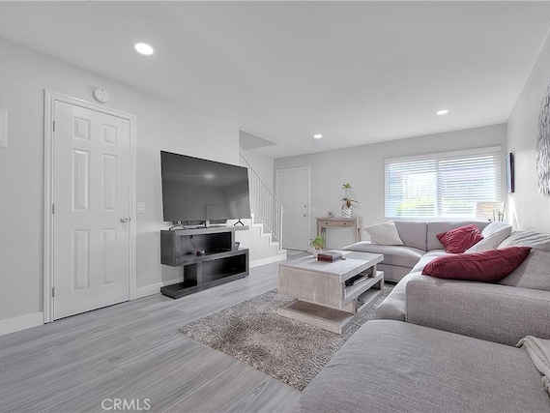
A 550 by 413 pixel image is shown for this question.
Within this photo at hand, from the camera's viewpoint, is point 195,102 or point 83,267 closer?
point 83,267

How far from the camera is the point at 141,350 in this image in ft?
6.26

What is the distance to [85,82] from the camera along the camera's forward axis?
2.68 m

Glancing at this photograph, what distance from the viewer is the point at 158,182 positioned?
3.28 m

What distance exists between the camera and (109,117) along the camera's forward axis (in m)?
2.85

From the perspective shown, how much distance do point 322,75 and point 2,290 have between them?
3.52 meters

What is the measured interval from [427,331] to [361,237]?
4615 millimetres

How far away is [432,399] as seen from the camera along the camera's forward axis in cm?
75

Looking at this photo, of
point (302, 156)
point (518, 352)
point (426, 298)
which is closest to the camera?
point (518, 352)

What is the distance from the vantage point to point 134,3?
181 centimetres

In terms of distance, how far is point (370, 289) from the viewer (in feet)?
10.5

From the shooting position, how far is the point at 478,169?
174 inches

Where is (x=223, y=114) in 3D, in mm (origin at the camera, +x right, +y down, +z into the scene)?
(-762, -1367, 3857)

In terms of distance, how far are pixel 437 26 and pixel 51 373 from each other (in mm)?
3651

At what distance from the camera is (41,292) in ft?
7.77

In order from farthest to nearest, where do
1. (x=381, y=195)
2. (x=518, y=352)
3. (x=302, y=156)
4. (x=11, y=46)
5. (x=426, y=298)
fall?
(x=302, y=156) → (x=381, y=195) → (x=11, y=46) → (x=426, y=298) → (x=518, y=352)

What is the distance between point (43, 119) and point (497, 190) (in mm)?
6119

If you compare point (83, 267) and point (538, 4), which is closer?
point (538, 4)

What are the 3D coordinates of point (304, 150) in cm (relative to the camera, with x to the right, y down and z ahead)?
(71, -134, 616)

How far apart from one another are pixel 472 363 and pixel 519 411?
21 cm

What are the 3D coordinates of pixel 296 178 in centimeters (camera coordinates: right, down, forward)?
(55, -73, 668)

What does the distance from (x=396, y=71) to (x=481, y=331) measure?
2455mm

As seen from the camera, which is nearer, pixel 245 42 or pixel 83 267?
pixel 245 42
